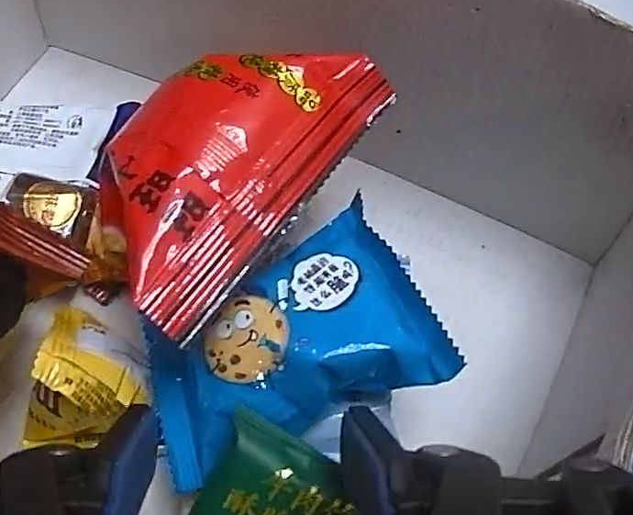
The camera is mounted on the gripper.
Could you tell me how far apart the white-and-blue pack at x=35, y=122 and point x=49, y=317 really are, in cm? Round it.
8
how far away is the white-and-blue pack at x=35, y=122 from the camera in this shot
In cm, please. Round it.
26
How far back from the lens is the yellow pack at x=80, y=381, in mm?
182
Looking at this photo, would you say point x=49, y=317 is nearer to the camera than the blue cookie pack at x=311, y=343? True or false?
false
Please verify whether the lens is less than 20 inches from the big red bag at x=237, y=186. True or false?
true
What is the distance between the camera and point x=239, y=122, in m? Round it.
0.19
